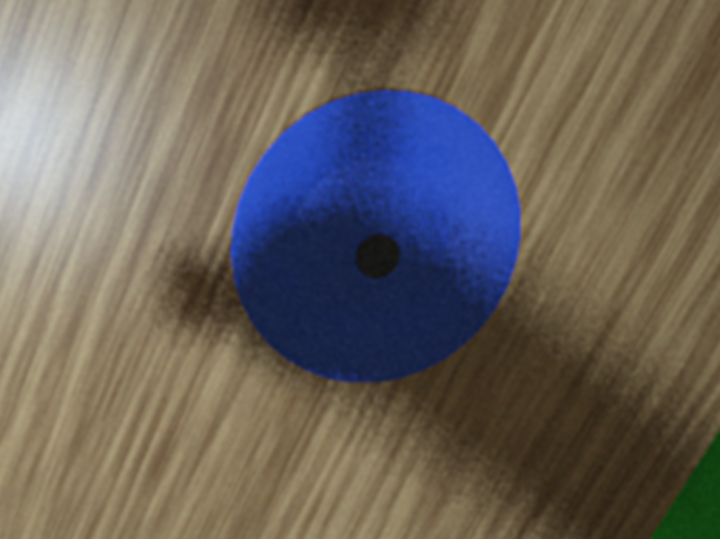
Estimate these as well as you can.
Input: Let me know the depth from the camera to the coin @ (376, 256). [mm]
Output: 387
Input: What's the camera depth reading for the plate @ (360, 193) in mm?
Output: 378
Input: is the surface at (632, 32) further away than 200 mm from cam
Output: Yes.
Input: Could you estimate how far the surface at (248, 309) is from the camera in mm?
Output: 362
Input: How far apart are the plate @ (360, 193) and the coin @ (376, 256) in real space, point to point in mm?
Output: 35
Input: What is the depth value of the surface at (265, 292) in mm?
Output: 366
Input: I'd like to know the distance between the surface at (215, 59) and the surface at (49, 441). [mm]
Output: 223
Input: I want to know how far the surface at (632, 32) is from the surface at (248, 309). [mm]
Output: 246
